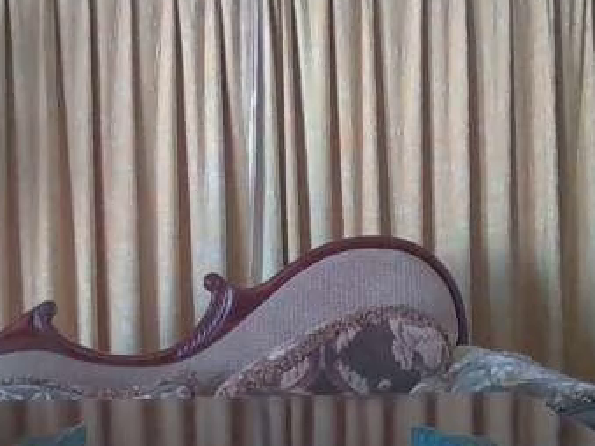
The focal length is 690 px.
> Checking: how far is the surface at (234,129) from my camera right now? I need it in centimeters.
280.1 cm
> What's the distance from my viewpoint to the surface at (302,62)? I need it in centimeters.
287.0 cm
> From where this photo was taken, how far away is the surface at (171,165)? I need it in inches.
109.0 in
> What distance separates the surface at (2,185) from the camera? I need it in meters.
2.728 m
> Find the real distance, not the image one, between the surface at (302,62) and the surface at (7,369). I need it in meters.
1.658 m
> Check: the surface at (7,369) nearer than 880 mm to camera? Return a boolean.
False
